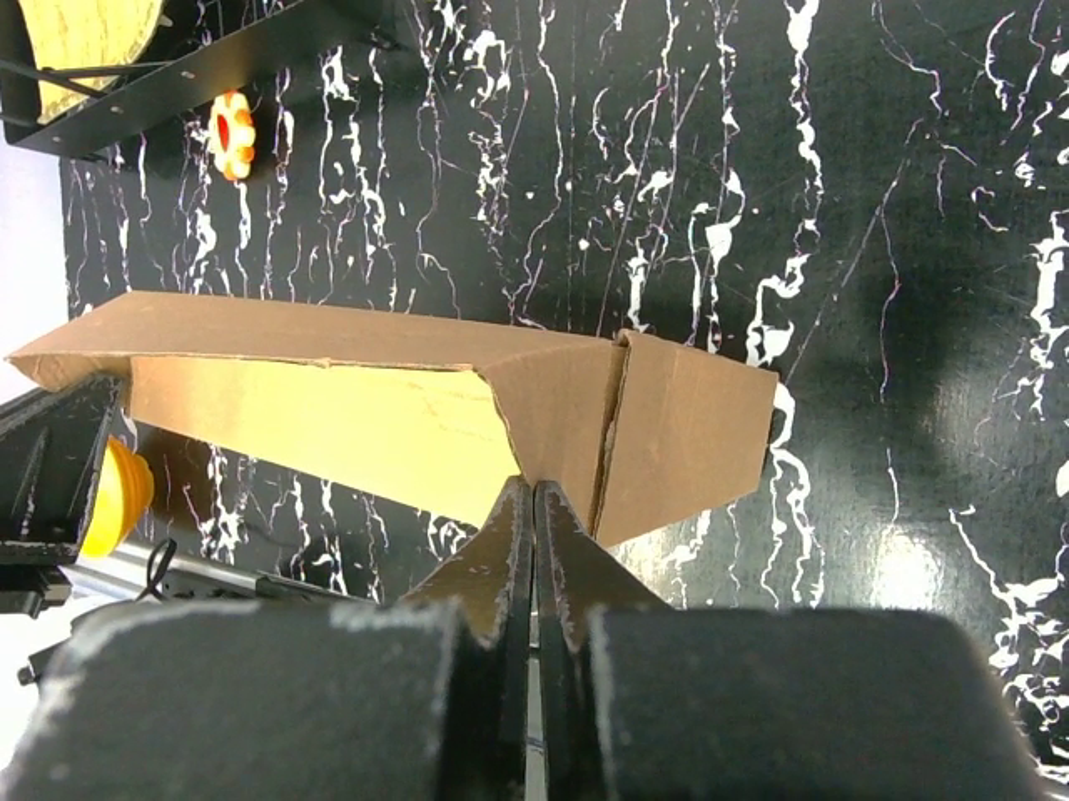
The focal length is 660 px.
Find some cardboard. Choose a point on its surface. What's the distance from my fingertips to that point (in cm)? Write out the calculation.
Where the fingertips would meet: at (533, 493), depth ~ 14.9 cm
Cardboard: at (339, 399), depth ~ 25.7 cm
Forward = object depth - fingertip depth = 25.7 - 14.9 = 10.8 cm
Right of the fingertips ~ -7.7 cm
Down from the fingertips ~ -2.3 cm
Total distance = sqrt(forward**2 + right**2 + down**2) = sqrt(10.8**2 + (-7.7)**2 + (-2.3)**2) = 13.5 cm
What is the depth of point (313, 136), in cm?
48.4
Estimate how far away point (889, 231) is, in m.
0.307
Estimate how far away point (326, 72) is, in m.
0.472
